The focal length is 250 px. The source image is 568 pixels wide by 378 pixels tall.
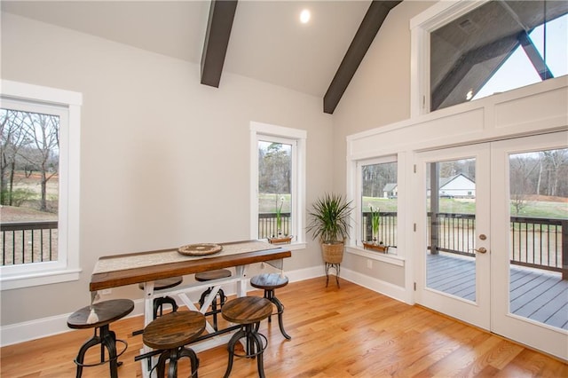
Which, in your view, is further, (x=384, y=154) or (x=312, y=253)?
(x=312, y=253)

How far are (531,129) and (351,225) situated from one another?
2.56 m

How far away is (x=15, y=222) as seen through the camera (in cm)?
257

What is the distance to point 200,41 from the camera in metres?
3.18

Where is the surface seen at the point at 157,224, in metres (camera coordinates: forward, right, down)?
(3.12, -1.57, 0.43)

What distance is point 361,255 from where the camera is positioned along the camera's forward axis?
13.2 feet

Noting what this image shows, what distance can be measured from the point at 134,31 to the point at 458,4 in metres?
3.70

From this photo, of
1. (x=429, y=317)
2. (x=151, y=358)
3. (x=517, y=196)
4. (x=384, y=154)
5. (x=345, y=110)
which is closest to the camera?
(x=151, y=358)

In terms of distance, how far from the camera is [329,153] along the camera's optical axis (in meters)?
4.62

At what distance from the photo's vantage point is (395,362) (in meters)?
2.15

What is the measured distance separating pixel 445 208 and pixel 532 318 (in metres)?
1.24

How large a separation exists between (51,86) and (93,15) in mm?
874

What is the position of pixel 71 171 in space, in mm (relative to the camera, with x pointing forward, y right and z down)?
(2697, -2278, -185)

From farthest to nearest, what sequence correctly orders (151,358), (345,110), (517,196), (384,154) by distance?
(345,110) → (384,154) → (517,196) → (151,358)

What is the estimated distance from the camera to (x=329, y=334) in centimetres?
255

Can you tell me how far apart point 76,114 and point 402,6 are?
14.0 feet

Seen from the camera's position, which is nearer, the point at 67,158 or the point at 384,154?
the point at 67,158

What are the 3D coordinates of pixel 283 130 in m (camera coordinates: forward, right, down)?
(4.09, -0.01, -0.94)

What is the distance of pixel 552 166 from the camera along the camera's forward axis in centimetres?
226

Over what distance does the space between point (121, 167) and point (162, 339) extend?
2120 millimetres

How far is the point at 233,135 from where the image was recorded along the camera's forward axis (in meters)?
3.65

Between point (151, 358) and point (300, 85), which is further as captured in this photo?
point (300, 85)

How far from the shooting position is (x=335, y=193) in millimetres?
4555
